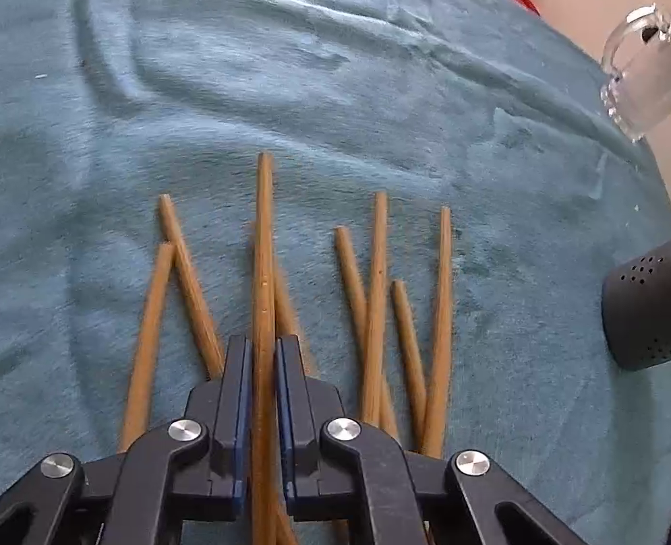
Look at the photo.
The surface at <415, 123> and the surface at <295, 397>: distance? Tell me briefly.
About 17.0 centimeters, straight-line.
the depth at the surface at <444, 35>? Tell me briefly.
Roughly 26.6 centimeters.
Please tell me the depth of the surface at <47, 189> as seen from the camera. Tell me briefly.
12.1 centimeters, roughly.
